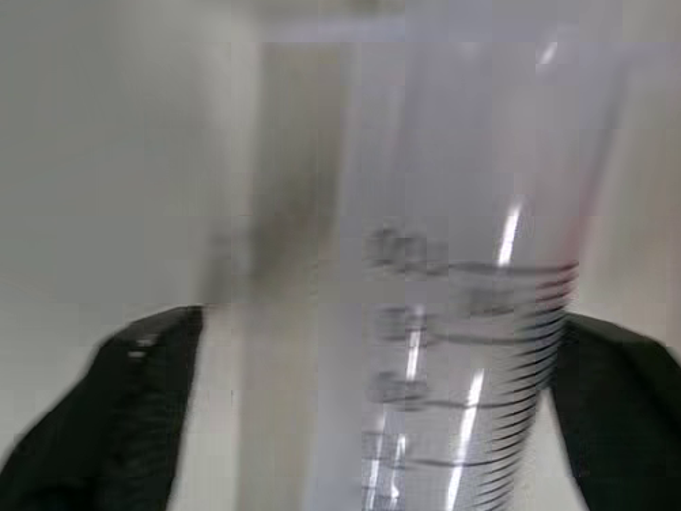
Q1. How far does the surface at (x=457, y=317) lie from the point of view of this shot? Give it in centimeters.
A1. 8 centimeters

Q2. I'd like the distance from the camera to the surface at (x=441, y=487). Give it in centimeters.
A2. 9 centimeters

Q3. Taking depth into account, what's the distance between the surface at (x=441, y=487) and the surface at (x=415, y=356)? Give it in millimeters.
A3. 24 millimeters

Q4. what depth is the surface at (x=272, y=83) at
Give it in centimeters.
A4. 9 centimeters

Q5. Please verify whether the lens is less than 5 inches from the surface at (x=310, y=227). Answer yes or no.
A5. yes

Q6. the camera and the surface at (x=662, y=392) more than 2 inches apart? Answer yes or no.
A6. yes

